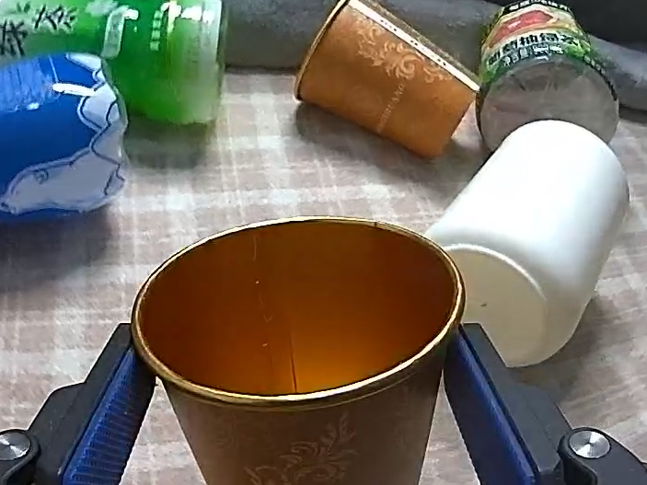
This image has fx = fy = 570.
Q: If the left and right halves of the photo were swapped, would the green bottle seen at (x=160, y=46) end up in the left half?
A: no
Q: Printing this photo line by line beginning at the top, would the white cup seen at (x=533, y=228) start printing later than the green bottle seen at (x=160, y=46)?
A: yes
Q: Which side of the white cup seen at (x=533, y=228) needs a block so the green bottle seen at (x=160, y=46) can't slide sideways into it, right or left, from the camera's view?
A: left
